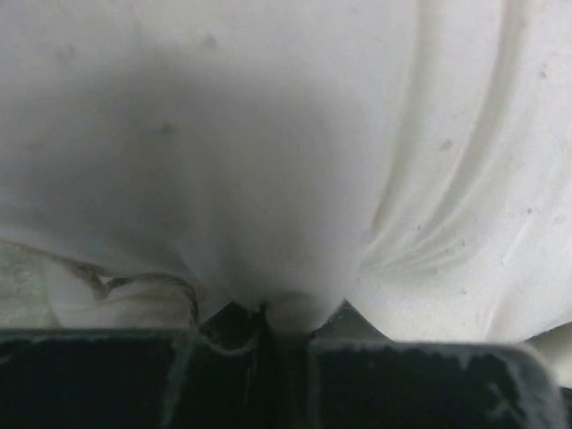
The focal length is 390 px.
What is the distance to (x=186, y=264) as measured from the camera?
0.376 ft

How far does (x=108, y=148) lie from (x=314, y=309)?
0.217 feet

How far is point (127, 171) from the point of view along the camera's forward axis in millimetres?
105

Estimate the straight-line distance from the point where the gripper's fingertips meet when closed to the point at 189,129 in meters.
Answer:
0.070

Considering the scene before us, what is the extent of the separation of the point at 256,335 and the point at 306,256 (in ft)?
0.133

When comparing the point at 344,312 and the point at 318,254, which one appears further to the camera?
the point at 318,254

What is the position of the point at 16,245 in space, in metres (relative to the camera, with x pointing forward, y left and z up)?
(0.111, 0.074, -0.008)

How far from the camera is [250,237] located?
0.109 m

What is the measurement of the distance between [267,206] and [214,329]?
1.56 inches

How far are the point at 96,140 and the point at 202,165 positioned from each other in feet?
0.088

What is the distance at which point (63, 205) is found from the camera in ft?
0.352

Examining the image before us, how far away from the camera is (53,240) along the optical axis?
0.366ft

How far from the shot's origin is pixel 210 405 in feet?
0.138

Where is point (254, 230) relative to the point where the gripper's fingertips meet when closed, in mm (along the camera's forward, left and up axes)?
(-40, 15, 14)

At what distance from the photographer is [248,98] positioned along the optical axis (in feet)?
0.333

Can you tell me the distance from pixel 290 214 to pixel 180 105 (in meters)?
0.041

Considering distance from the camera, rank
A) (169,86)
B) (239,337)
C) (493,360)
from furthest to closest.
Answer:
(169,86)
(239,337)
(493,360)

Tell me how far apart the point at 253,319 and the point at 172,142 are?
5.0 centimetres

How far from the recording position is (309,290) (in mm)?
104

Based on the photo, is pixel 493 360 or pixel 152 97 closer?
pixel 493 360

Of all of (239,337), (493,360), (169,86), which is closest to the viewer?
(493,360)

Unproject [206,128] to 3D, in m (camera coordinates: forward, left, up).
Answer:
(0.102, 0.020, 0.022)

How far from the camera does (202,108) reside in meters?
0.100

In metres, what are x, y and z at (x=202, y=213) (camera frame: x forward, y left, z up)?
(0.108, 0.023, 0.000)
